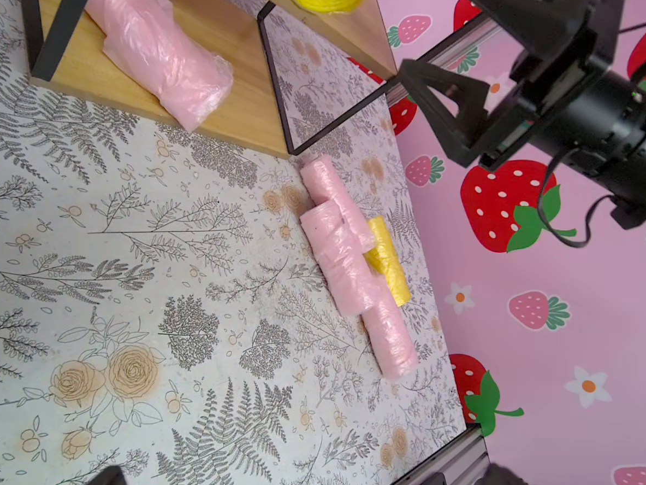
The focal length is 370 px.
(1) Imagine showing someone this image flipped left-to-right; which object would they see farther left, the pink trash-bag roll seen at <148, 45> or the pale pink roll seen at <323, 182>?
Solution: the pale pink roll
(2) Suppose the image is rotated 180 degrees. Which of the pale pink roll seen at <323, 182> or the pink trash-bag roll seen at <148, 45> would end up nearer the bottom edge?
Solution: the pink trash-bag roll
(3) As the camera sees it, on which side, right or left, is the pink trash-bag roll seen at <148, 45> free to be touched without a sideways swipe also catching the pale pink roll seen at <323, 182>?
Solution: left
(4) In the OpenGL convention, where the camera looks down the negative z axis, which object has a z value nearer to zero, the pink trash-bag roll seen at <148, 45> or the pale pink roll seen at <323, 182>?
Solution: the pink trash-bag roll
